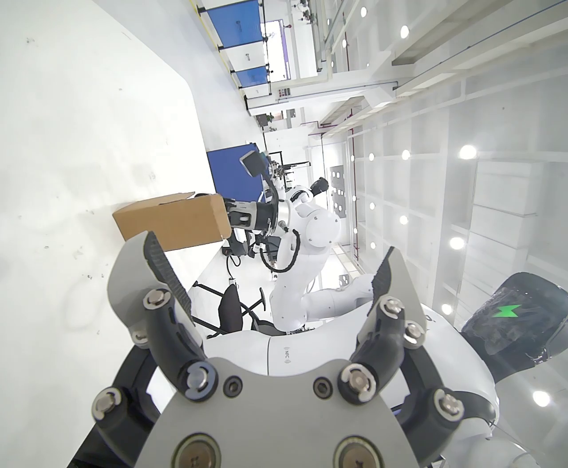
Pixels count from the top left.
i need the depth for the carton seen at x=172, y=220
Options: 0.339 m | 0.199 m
0.339 m

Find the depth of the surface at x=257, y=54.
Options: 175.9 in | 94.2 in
175.9 in

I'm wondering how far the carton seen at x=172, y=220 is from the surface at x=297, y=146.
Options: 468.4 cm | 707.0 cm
707.0 cm

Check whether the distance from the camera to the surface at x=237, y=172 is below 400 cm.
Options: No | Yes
Yes

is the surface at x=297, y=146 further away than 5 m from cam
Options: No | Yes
Yes

